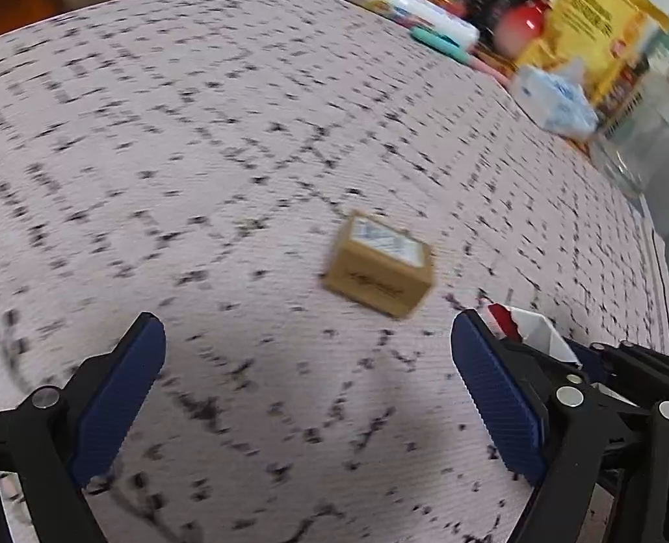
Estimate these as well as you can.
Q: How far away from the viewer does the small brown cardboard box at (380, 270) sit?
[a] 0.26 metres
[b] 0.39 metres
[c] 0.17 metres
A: c
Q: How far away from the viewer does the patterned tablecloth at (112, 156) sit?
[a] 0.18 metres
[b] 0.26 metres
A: a
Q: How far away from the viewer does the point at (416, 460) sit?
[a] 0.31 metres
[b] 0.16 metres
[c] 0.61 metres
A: b
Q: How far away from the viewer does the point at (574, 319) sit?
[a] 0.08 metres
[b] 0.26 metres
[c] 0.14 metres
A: b
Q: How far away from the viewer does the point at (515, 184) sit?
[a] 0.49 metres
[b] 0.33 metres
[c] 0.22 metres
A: b
